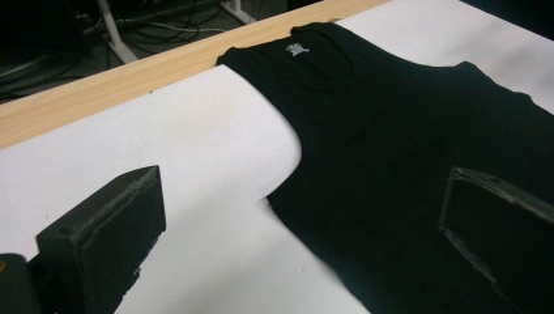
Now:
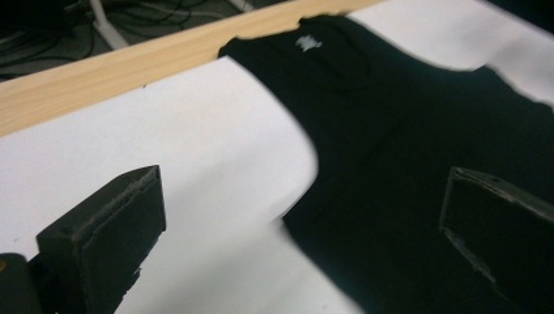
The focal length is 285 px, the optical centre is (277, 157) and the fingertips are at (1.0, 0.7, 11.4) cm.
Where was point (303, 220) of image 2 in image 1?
[285, 199]
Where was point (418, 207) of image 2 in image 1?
[393, 188]
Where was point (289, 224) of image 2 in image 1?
[272, 202]
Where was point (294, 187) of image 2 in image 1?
[280, 172]
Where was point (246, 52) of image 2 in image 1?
[241, 60]
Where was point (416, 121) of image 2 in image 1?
[394, 112]
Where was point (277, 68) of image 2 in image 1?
[268, 72]
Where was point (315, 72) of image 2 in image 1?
[302, 74]
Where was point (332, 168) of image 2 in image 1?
[313, 155]
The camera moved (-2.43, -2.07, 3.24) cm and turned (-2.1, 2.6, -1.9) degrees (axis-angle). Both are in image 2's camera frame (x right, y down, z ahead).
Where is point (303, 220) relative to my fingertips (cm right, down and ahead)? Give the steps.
Same point in image 1: (285, 199)
Lens distortion: small
Without the rotation = (285, 199) rotated by (2.1, -2.6, 1.9) degrees = (271, 188)
Shift in x = 271 - 303 = -32 px
Pixels from centre = 271 - 277 = -6 px
Depth = (focal length * move right - pixels from centre * move ahead) / shift = (285 * (-2.43) - (-6) * 3.24) / (-32) = (-692.55 - (-19.44)) / (-32) = -673.11 / (-32) = 21.0 cm
Right of the camera = (x - centre x) * depth / focal length = (303 - 277) * 21.0 / 285 = 1.9 cm
Down from the camera = (y - centre y) * depth / focal length = (220 - 157) * 21.0 / 285 = 4.6 cm
Offset = (right, down, depth) - fingertips = (1.9, 4.6, 21.0) - (1.0, 0.7, 11.4) = (0.9, 3.9, 9.6) cm
If I closed now, would that point be between the fingertips? no
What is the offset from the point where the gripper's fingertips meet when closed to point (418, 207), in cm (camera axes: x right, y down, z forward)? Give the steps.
Same point in image 1: (393, 188)
Lens distortion: small
Without the rotation = (393, 188) rotated by (2.1, -2.6, 1.9) degrees = (377, 181)
Shift in x = 377 - 418 = -41 px
Pixels from centre = 377 - 277 = 100 px
Depth = (focal length * move right - pixels from centre * move ahead) / shift = (285 * (-2.43) - 100 * 3.24) / (-41) = (-692.55 - 324) / (-41) = -1016.55 / (-41) = 24.8 cm
Right of the camera ≈ 12.4 cm
Down from the camera ≈ 4.4 cm
Offset = (right, down, depth) - fingertips = (12.4, 4.4, 24.8) - (1.0, 0.7, 11.4) = (11.4, 3.7, 13.4) cm
If I closed now, would that point be between the fingertips? no
